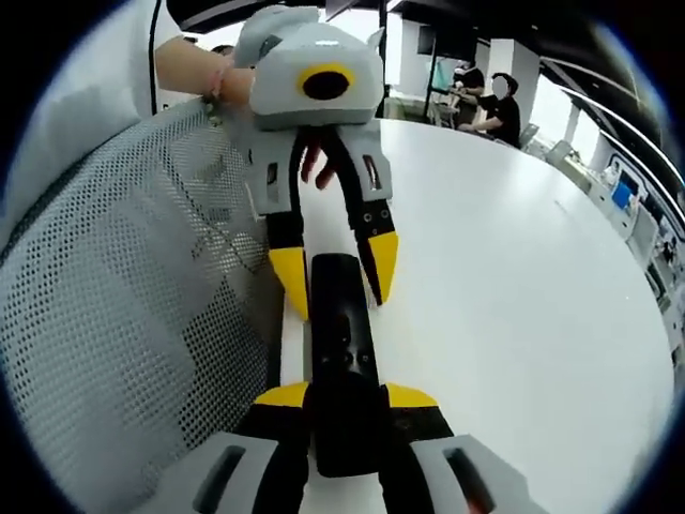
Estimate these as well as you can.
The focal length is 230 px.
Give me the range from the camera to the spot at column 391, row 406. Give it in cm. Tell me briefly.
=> 7.9 centimeters or so.
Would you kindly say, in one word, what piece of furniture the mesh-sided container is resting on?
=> Table
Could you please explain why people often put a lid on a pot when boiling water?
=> A lid keeps the heat in, so the water boils faster.
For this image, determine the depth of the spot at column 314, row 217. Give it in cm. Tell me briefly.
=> Maybe 22.5 centimeters.
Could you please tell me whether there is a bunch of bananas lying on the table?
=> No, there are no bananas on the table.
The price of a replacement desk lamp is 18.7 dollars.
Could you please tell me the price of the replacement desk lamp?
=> 18.7 dollars
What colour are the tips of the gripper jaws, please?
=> Yellow and black
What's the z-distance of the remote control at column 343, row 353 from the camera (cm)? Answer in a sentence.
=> The remote control at column 343, row 353 sits about 11.6 centimeters away.
